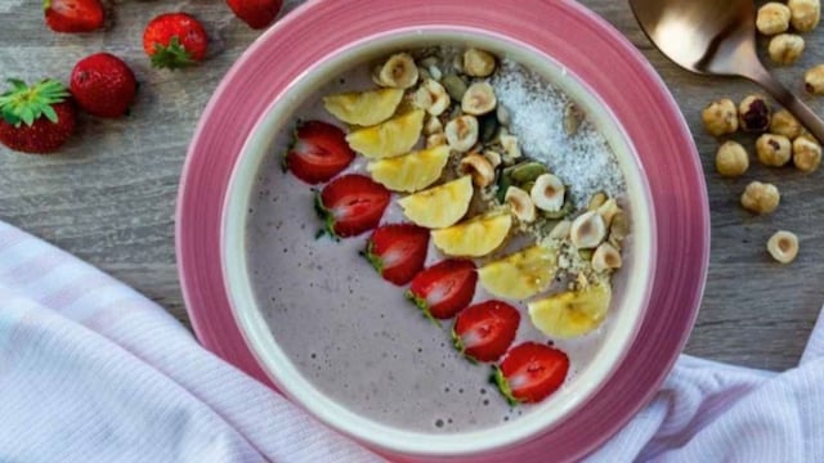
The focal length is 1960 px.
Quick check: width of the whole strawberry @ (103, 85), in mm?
24 millimeters

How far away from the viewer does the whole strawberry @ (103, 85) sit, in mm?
766 millimeters

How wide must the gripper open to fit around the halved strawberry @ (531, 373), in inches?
0.8 inches

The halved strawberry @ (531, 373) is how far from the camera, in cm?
71.3 centimeters

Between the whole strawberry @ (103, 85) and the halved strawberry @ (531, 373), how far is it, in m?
0.204 meters

